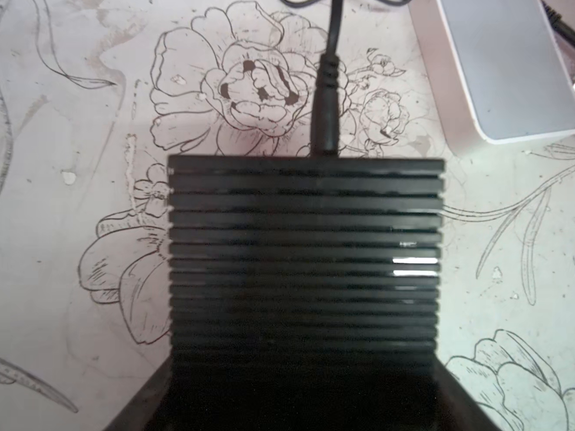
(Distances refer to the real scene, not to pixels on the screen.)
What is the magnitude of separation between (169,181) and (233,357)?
0.040 meters

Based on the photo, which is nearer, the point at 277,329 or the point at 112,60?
the point at 277,329

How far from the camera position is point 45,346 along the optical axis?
0.417 feet

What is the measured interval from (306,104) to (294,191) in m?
0.104

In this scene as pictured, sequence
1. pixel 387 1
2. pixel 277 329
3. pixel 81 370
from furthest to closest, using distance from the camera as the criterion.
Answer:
pixel 387 1, pixel 81 370, pixel 277 329

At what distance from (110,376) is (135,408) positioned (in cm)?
7.2

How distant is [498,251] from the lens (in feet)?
0.511

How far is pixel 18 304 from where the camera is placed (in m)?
0.128

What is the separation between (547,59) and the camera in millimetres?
152

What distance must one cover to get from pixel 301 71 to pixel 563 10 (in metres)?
0.200

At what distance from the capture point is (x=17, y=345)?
126 mm

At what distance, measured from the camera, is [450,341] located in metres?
0.146

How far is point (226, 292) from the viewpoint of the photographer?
0.226 ft

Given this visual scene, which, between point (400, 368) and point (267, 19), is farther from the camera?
point (267, 19)

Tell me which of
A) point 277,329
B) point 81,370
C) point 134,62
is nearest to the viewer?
point 277,329

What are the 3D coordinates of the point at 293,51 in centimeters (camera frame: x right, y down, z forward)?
(0.4, -8.7, 15.9)

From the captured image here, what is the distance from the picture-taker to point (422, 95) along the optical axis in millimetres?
165

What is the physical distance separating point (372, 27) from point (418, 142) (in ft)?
0.235

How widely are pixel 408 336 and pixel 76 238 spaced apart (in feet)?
0.451

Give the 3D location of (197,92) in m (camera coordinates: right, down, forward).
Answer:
(-0.046, -0.060, 0.149)

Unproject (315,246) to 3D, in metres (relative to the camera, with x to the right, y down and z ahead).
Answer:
(0.006, 0.006, 0.066)

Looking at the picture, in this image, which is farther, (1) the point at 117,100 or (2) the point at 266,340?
(1) the point at 117,100

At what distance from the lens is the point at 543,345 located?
151mm
